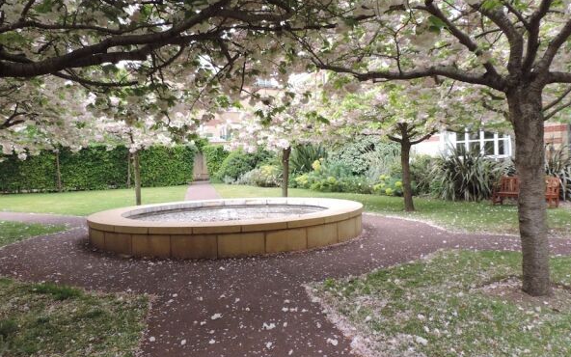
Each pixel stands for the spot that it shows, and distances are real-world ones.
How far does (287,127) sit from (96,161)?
14435 millimetres

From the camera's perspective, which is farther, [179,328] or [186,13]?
[179,328]

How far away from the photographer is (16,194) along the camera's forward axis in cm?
1862

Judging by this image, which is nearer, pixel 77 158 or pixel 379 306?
pixel 379 306

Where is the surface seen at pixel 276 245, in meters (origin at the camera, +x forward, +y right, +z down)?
(5.87, -0.15, 1.05)

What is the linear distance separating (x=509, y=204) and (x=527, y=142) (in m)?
8.43

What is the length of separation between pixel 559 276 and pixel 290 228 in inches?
138

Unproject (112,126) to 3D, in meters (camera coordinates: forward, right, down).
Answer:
(10.85, -5.09, -1.52)

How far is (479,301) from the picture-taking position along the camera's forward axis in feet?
12.6

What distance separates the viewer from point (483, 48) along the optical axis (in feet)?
13.6

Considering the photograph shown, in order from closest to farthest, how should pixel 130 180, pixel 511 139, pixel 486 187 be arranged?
pixel 486 187
pixel 511 139
pixel 130 180

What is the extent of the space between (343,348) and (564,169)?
1212 cm

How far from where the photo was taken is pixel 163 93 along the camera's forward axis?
402 cm

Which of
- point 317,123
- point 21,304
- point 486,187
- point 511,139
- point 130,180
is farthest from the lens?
point 130,180

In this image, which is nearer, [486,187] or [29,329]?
[29,329]

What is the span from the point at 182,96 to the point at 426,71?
3023 millimetres

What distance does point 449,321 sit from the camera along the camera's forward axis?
3421mm

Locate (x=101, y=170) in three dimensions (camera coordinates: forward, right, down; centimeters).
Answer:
(2042, -1017, -46)

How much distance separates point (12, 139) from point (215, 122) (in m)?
21.7

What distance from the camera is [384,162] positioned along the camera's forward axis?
16.9 m

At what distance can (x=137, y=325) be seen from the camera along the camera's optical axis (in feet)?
11.3

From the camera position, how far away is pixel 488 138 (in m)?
16.5

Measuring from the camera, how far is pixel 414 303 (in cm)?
384
